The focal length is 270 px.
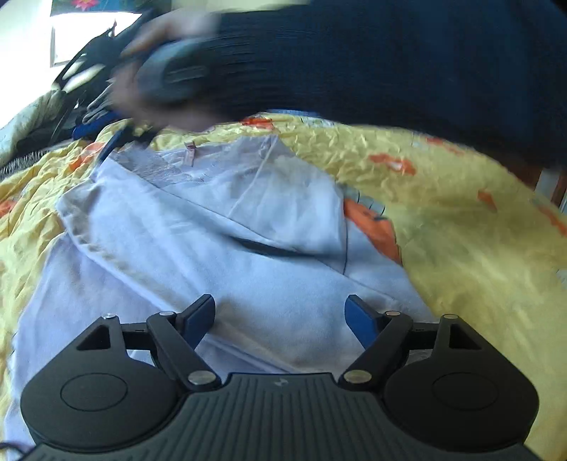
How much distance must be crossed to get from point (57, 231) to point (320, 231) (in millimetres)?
263

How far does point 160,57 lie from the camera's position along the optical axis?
0.400ft

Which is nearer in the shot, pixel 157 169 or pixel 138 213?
pixel 138 213

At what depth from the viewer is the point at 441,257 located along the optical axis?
22.6 cm

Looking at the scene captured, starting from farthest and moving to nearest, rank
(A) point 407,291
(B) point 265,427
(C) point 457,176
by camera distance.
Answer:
(C) point 457,176 > (A) point 407,291 > (B) point 265,427

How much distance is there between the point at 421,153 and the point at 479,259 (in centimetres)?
41.1

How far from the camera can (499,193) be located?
1.381 feet

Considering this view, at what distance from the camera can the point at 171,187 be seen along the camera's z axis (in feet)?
0.940

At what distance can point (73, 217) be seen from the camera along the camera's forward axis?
20.8 cm

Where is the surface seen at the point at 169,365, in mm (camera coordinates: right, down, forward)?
(-32, 38, 66)

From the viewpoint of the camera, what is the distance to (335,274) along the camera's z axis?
191mm

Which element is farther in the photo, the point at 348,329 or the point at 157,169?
the point at 157,169

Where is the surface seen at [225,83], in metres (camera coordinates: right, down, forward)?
(-0.032, -0.088, 0.133)

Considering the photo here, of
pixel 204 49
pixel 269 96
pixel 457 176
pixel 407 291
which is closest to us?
pixel 204 49

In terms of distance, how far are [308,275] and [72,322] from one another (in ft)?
0.553

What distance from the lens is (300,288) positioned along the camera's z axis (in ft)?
0.587

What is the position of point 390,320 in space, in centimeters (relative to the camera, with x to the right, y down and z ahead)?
(4.4, 3.4, 9.6)

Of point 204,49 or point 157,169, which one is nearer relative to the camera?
point 204,49

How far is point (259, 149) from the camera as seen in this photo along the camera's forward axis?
0.392 m

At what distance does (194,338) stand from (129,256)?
0.117m

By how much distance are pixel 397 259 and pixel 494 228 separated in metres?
0.219

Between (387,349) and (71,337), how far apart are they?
17.0cm

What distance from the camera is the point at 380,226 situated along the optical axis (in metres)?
0.259
